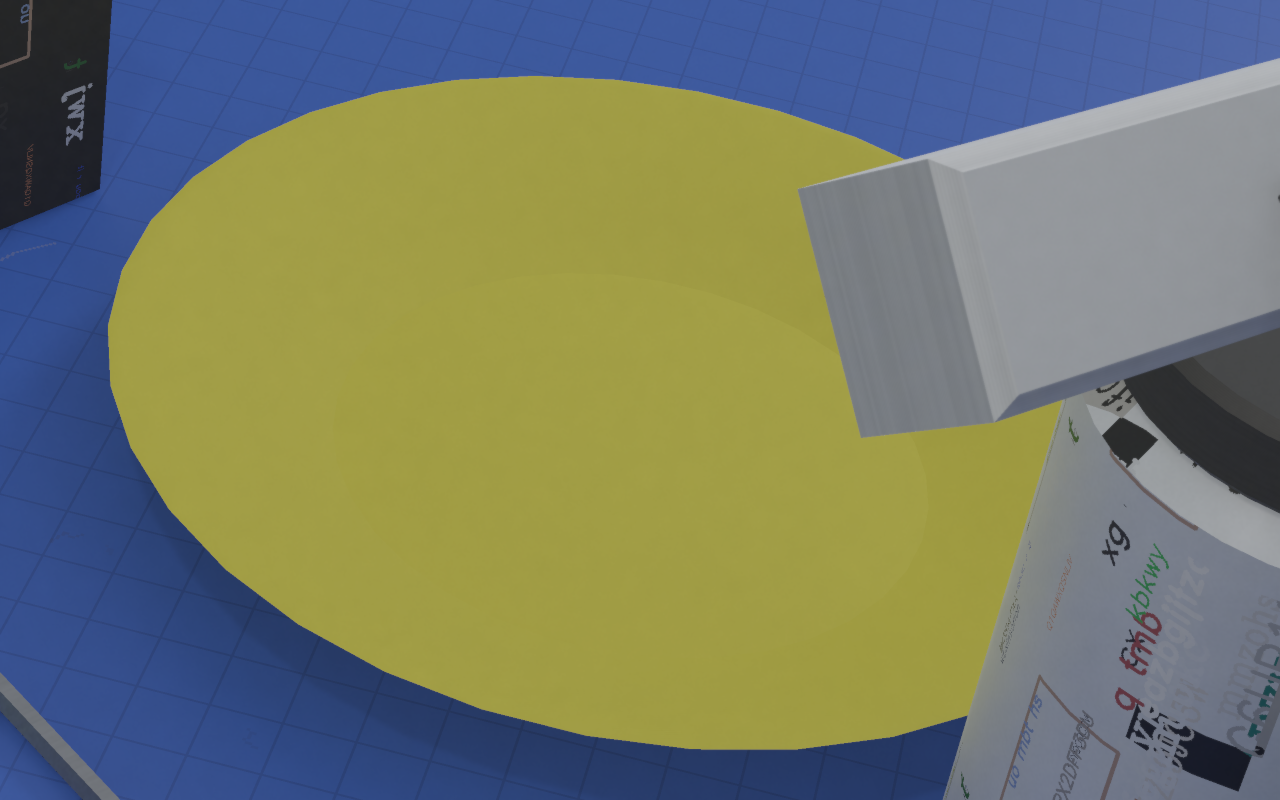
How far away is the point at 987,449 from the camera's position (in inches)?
26.21

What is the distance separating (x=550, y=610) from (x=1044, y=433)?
0.117m

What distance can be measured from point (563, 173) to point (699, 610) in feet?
0.433

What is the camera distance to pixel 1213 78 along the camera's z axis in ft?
1.076

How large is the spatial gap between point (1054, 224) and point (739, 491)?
352 mm

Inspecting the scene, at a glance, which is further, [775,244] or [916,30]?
[916,30]

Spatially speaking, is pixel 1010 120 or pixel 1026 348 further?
pixel 1010 120

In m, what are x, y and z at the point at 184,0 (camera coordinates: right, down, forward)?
(-0.109, -0.095, 0.770)

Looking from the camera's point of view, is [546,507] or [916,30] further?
[916,30]

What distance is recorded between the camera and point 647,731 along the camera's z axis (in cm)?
56.0

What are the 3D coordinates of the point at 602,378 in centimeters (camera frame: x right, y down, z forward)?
(-0.8, -0.4, 67.2)

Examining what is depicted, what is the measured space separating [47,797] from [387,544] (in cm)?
9.1

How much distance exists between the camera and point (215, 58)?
752mm

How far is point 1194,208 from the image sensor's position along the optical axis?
30.9 cm

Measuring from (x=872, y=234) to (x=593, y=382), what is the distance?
367 millimetres

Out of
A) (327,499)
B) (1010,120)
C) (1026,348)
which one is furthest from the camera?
(1010,120)

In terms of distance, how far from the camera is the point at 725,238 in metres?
0.710

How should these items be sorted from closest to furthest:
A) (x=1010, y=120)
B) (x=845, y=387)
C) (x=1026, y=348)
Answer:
(x=1026, y=348) → (x=845, y=387) → (x=1010, y=120)

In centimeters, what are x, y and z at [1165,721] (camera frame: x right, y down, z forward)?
(7.9, 4.9, 48.8)

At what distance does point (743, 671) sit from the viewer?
60.4 centimetres

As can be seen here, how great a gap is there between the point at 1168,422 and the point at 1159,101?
168 millimetres

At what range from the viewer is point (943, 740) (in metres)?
0.607

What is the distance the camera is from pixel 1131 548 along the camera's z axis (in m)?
0.481
